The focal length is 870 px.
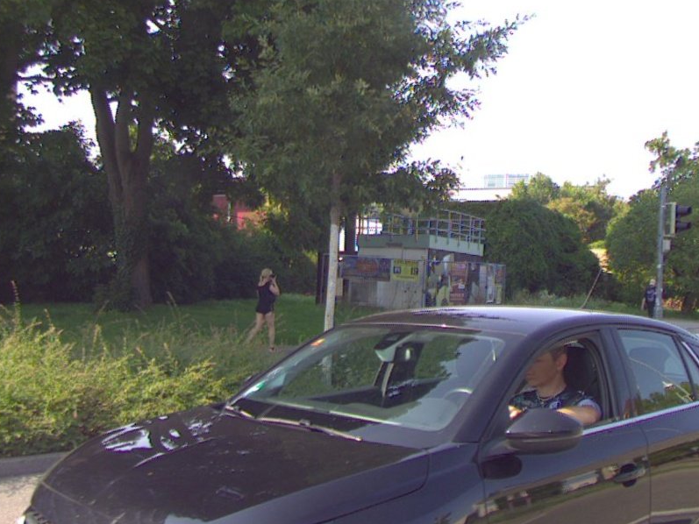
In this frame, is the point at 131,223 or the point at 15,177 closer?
the point at 131,223

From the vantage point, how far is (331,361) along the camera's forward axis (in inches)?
172

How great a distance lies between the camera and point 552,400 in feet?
14.0

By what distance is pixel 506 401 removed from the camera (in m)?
4.72

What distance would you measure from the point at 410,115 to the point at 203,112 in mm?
6398

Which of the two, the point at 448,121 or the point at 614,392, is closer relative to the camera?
the point at 614,392

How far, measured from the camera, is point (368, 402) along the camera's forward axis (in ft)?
15.3

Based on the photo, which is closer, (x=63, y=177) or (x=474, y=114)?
(x=474, y=114)

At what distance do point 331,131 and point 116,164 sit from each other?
13.5 meters

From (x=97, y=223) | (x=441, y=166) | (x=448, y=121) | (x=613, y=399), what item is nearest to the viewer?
(x=613, y=399)

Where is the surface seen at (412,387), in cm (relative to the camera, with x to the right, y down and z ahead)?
(34, 67, 481)

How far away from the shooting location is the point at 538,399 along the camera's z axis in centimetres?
434

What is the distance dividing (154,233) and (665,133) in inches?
1823

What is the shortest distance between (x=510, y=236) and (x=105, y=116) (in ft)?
99.6

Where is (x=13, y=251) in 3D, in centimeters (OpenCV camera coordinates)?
(-1007, -28, 2539)

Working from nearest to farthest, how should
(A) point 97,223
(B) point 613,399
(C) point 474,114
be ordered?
(B) point 613,399 → (C) point 474,114 → (A) point 97,223

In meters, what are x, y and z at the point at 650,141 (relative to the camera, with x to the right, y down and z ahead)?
(20.29, -7.83, 61.19)

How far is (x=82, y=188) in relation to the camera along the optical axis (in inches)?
983

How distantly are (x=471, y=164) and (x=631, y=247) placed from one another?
35.4 metres

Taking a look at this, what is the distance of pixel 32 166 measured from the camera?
24.5 meters

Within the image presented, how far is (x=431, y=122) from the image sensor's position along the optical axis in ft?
37.1

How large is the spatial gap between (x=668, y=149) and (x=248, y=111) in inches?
2178

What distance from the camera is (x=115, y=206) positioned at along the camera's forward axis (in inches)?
871
